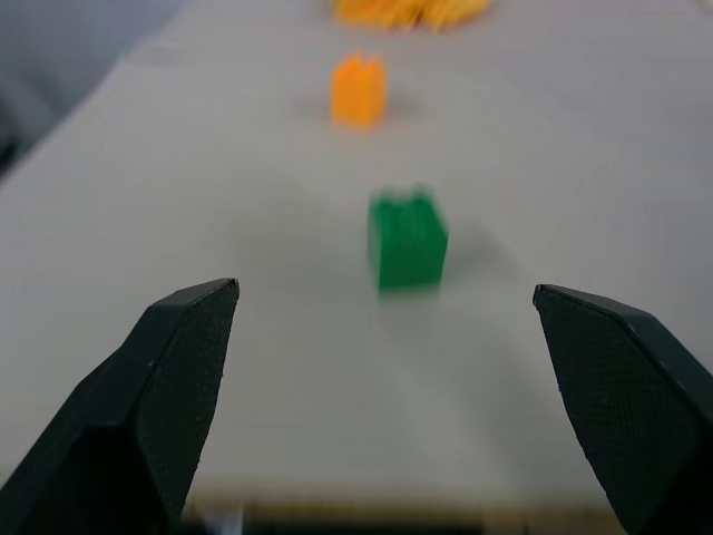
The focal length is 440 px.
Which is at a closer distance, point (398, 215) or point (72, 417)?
point (72, 417)

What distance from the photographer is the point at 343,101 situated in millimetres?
335

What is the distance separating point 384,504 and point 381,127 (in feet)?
0.86

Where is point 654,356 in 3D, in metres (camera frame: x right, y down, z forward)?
(0.045, 0.013, 0.066)

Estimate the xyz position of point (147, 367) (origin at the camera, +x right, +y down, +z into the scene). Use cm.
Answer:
(-3.0, 1.4, 6.2)

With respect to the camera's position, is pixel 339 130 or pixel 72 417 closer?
pixel 72 417

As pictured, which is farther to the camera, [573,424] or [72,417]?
[573,424]

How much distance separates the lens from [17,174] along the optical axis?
1.000ft

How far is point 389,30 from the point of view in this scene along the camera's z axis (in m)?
0.52

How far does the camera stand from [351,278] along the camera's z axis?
218mm

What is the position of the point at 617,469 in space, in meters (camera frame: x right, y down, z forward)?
(0.043, 0.033, 0.072)

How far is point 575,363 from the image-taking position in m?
0.09

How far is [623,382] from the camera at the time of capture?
0.233 ft

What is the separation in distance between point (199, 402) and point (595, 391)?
0.07 m

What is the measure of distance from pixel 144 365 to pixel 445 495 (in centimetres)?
11.9

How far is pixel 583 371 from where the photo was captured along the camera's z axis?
0.08 meters

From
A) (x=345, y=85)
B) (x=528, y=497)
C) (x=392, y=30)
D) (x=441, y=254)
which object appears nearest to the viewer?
(x=528, y=497)

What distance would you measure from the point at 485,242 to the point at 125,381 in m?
0.20

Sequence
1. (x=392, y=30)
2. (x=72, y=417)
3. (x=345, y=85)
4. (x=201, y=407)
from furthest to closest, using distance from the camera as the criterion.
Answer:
(x=392, y=30)
(x=345, y=85)
(x=201, y=407)
(x=72, y=417)

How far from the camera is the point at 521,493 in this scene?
0.450 feet

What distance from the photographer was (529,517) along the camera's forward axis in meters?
0.13

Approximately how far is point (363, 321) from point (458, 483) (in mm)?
77
